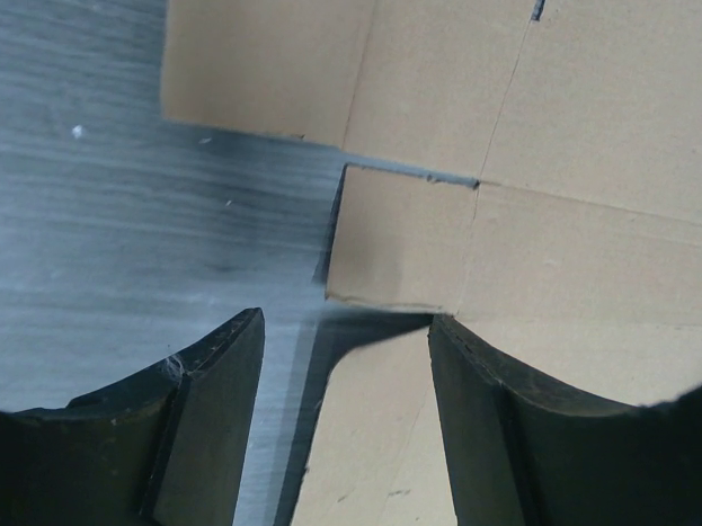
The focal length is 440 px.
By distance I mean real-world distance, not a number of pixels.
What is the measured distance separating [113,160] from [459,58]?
0.123m

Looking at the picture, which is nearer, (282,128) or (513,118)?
(282,128)

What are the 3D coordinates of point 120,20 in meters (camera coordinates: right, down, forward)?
(-0.066, -0.069, 0.125)

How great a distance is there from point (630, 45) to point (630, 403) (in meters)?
0.217

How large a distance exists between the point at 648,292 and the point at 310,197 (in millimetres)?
202

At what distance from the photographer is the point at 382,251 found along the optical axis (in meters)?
0.181

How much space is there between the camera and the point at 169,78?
134 mm

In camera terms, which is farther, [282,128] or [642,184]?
[642,184]

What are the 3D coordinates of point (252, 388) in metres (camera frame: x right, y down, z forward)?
(-0.030, 0.038, 0.134)

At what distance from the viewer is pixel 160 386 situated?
3.25 inches

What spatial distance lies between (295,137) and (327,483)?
171 mm

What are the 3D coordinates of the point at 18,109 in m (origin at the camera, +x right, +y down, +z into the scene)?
(-0.095, -0.044, 0.125)

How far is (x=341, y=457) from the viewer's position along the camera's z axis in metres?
0.219

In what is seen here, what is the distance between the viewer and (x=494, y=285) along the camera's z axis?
0.207m

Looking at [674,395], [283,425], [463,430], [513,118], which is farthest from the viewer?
[674,395]

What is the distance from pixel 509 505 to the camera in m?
0.075

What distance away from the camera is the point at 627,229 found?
220 millimetres

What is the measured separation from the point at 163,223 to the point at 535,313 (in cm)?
17.7

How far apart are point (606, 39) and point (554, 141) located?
42mm

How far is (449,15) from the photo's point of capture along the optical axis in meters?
0.152

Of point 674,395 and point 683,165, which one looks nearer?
point 683,165

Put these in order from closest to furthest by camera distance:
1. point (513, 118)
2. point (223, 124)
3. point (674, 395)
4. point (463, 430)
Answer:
point (463, 430)
point (223, 124)
point (513, 118)
point (674, 395)

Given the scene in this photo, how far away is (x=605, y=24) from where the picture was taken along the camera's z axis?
0.172 metres
